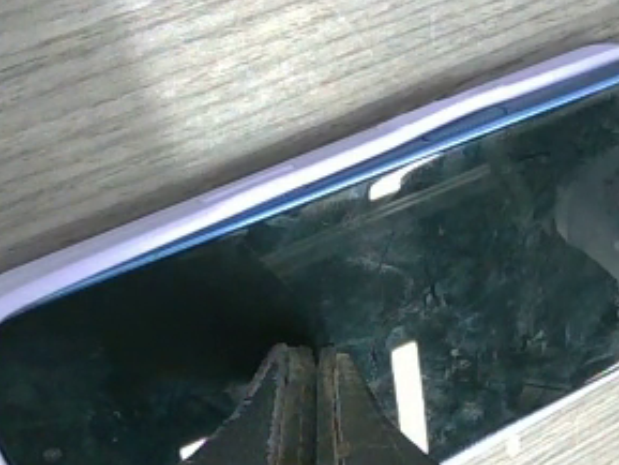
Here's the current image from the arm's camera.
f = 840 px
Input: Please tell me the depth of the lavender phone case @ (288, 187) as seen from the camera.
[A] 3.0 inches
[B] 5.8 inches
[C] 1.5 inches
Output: B
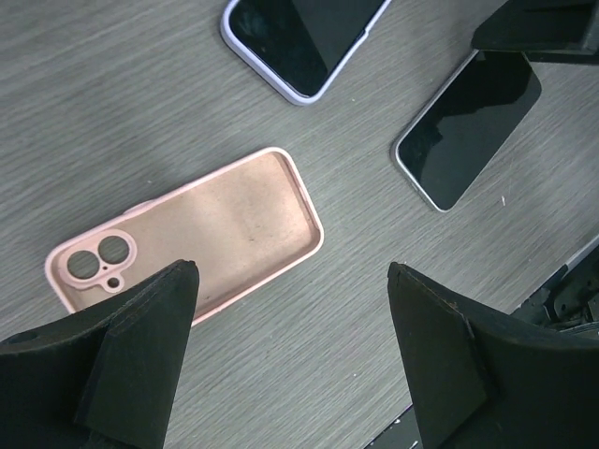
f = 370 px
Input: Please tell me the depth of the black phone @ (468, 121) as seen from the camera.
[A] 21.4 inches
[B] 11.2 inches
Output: B
